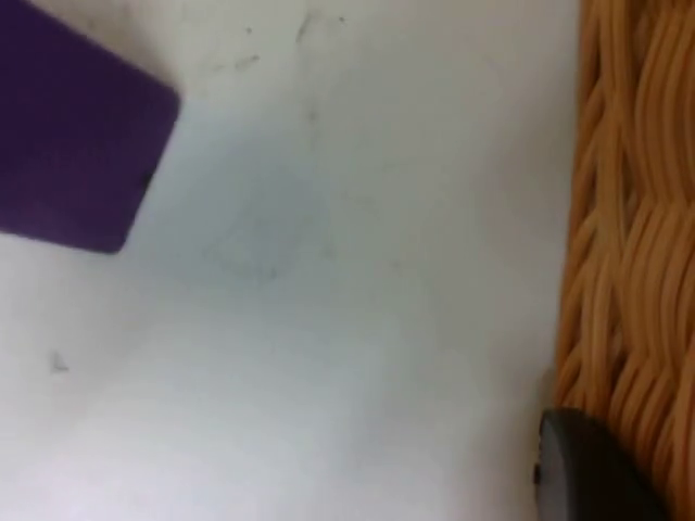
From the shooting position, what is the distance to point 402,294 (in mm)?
130

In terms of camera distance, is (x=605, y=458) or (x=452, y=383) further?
(x=452, y=383)

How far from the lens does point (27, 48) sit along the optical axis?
8.5cm

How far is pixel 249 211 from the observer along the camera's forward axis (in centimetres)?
11.9

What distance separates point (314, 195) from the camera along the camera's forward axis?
4.79 inches

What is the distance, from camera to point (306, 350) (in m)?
0.126

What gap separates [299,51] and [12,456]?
0.279ft

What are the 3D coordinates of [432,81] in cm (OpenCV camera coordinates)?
(1.5, -3.5, 12.4)

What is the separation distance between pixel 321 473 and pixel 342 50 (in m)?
0.080

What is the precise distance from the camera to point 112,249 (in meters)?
0.112

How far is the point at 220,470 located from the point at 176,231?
0.150 feet

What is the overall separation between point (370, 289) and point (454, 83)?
42 millimetres

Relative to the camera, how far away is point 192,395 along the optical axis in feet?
0.399

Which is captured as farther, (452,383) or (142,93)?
(452,383)

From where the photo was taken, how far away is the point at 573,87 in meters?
0.131

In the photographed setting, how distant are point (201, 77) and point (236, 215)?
0.024 metres

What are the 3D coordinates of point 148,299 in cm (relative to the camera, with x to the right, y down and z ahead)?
(-3.5, 0.5, 11.6)

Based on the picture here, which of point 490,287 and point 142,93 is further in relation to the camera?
point 490,287

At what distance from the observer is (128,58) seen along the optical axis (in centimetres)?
10.8

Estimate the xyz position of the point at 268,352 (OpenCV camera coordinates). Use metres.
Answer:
(-0.015, 0.015, 0.124)

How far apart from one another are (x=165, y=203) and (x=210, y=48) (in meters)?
0.027
